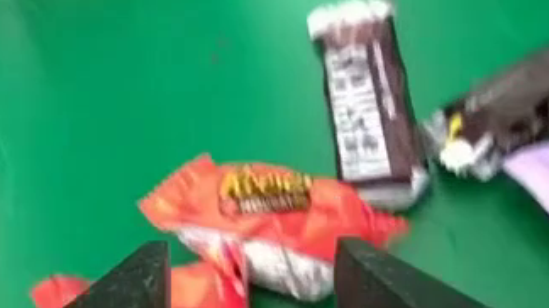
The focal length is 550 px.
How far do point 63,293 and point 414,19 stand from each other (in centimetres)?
15.8

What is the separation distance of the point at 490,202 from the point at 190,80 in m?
0.118

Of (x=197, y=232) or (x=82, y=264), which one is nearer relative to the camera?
(x=197, y=232)

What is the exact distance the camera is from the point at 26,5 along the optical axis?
0.905ft

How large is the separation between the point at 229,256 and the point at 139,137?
0.265 feet

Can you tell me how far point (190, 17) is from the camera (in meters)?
0.243

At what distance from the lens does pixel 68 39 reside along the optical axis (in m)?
0.253

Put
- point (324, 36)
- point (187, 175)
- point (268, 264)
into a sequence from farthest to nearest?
point (324, 36) > point (187, 175) > point (268, 264)

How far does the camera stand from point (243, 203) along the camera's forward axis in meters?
0.164

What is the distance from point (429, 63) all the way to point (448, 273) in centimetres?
7.7

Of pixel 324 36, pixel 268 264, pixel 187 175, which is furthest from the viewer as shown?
pixel 324 36

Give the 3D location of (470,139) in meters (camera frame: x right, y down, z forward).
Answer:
(0.055, -0.004, 0.168)

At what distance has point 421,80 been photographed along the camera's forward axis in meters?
0.198

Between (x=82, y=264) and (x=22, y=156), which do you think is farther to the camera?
(x=22, y=156)

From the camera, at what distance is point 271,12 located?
0.233 metres

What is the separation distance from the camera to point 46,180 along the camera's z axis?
20.8 centimetres

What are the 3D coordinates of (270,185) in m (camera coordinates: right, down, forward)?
(-0.002, 0.009, 0.163)

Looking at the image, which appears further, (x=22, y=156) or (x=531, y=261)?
(x=22, y=156)

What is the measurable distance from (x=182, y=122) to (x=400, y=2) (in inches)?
3.76

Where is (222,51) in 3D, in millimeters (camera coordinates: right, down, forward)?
(-22, -42, 227)

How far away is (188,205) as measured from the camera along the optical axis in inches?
6.61

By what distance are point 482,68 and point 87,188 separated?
0.146 meters

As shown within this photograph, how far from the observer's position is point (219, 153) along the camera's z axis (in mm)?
198
